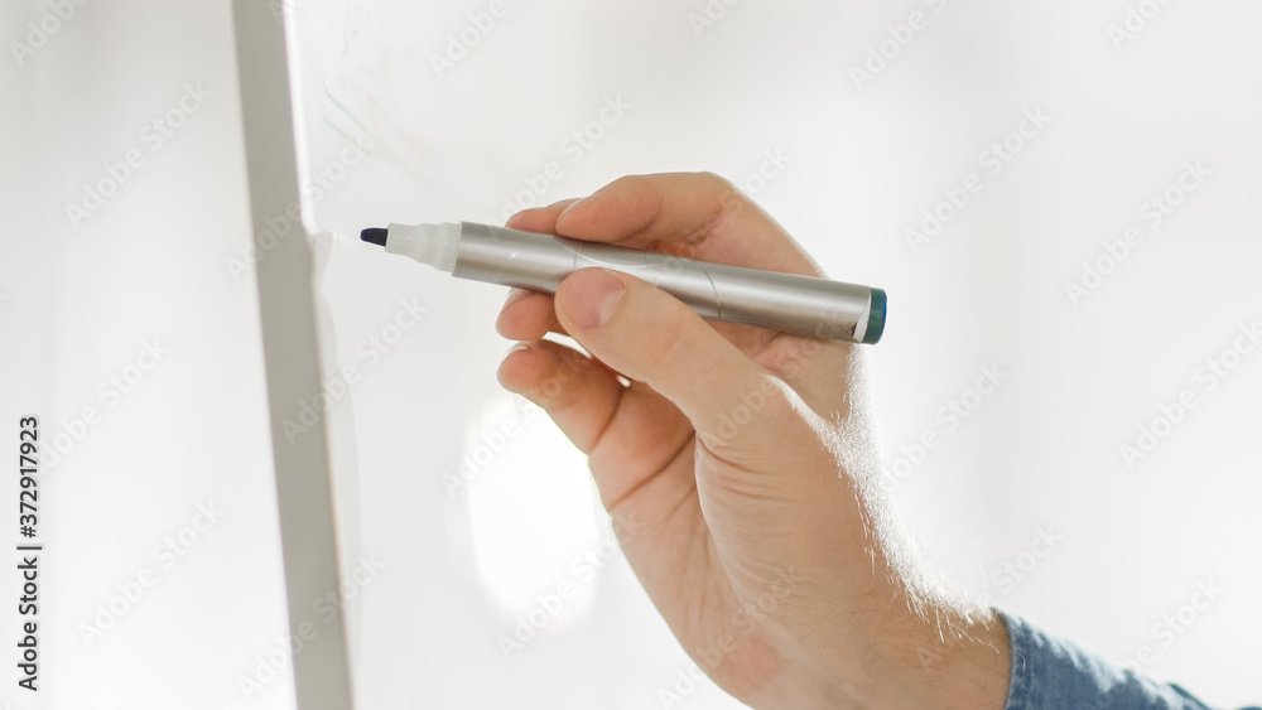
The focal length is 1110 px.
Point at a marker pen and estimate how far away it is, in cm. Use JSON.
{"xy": [653, 267], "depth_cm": 25.6}
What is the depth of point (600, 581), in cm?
32.9
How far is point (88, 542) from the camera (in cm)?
21.3
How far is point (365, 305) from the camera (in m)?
0.28
